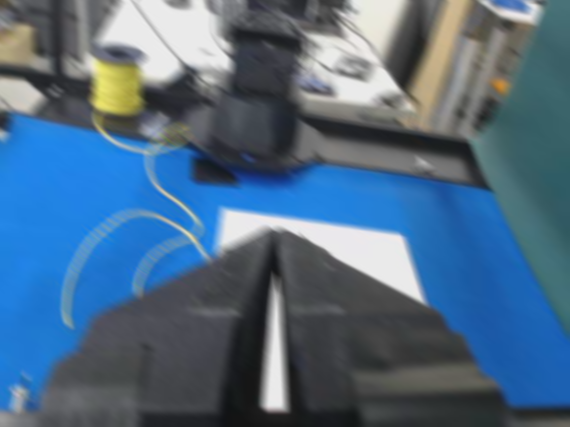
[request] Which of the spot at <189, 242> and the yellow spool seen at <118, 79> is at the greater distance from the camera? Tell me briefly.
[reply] Looks like the yellow spool seen at <118, 79>.
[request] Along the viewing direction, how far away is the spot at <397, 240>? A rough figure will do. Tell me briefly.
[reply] 71 centimetres or so.
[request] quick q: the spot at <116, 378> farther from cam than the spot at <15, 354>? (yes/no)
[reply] No.
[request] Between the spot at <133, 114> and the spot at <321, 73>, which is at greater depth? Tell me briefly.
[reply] The spot at <321, 73> sits farther back.
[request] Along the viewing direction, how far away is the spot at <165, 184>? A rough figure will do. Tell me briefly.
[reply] The camera is 72 centimetres from the spot at <165, 184>.
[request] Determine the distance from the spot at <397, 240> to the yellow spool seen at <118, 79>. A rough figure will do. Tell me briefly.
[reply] Around 47 centimetres.
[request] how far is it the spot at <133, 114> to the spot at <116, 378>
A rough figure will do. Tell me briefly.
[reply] It comes to 86 centimetres.
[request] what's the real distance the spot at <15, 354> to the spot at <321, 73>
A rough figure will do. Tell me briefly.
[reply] Around 93 centimetres, point to point.
